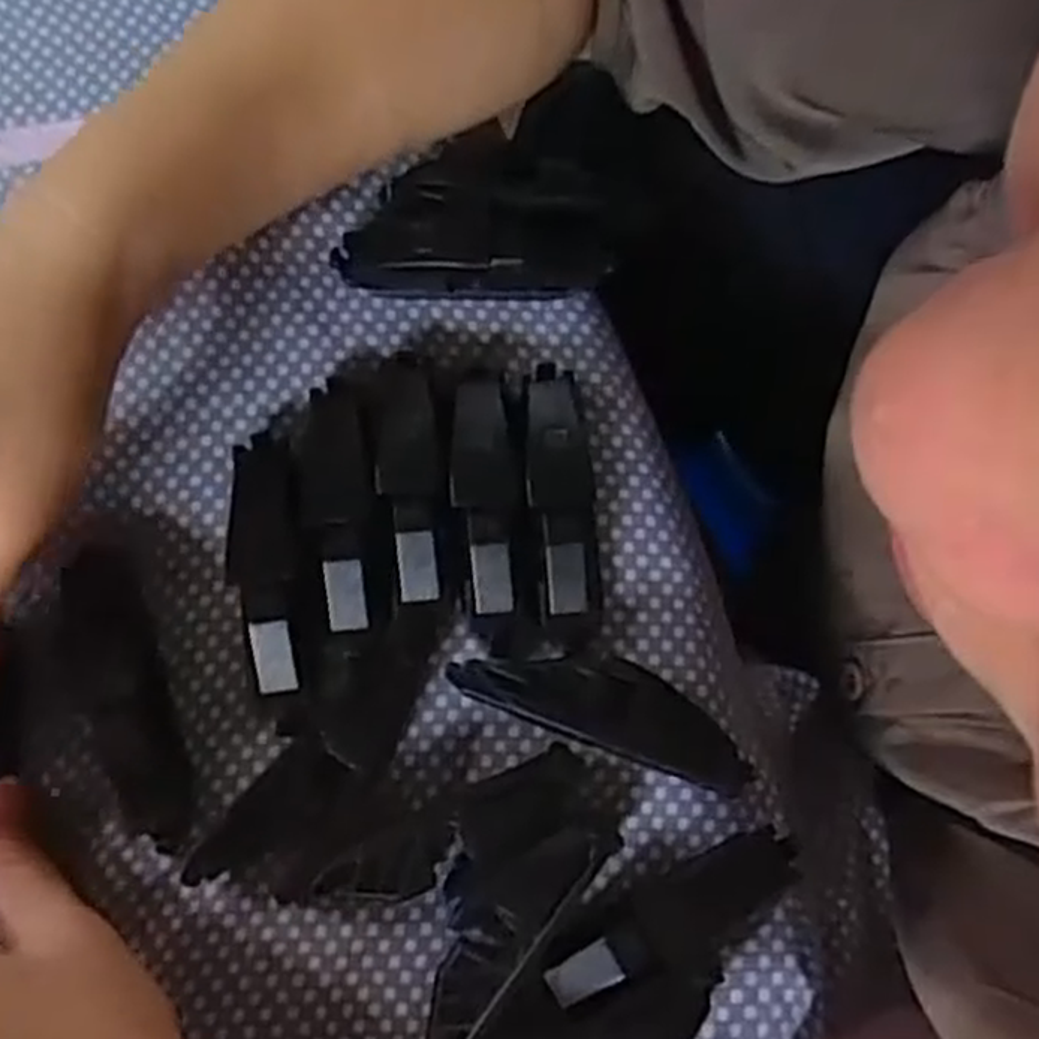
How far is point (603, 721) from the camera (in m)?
0.277
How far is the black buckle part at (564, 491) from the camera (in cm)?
30.1
